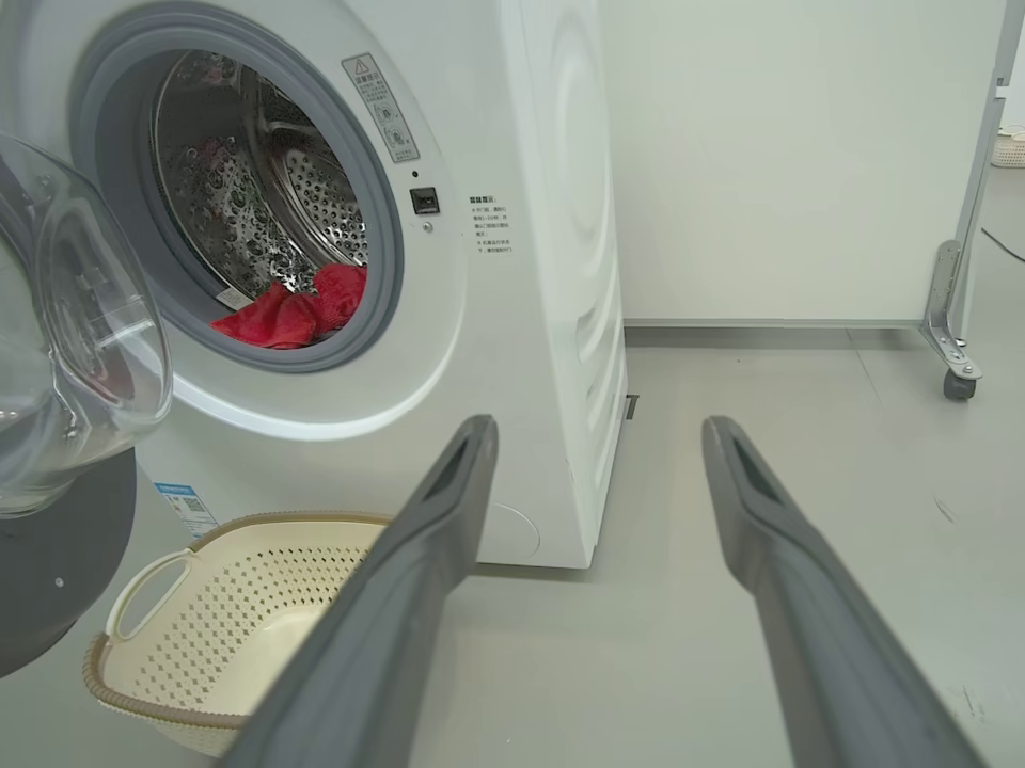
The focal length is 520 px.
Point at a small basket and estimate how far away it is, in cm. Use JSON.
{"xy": [182, 673], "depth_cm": 53.1}
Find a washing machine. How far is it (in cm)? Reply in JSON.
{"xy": [443, 185], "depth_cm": 42.3}
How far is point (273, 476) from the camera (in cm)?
63.0
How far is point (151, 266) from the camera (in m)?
0.528
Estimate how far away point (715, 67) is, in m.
0.805
